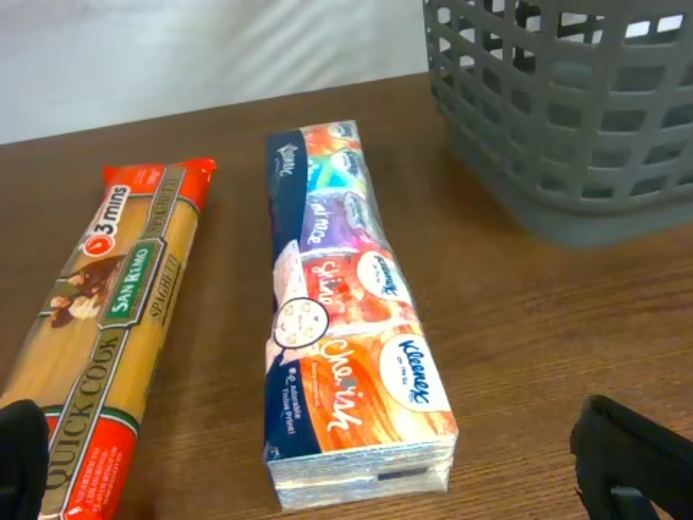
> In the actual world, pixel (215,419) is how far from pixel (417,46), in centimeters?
approx. 48.4cm
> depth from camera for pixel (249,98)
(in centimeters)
approx. 55.8cm
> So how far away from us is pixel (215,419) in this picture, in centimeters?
approx. 24.5cm
